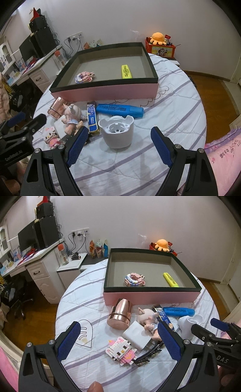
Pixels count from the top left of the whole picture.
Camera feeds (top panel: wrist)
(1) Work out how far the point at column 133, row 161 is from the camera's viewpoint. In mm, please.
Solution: Roughly 139mm.
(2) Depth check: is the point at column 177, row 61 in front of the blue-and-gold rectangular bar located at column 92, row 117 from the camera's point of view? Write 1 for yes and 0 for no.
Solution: 0
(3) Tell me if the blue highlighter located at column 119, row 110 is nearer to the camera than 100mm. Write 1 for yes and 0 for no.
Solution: 0
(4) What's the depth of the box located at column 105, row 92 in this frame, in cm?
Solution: Roughly 21cm.
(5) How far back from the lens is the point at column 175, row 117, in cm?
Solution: Roughly 17cm.
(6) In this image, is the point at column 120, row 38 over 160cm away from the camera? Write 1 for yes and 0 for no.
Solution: 0
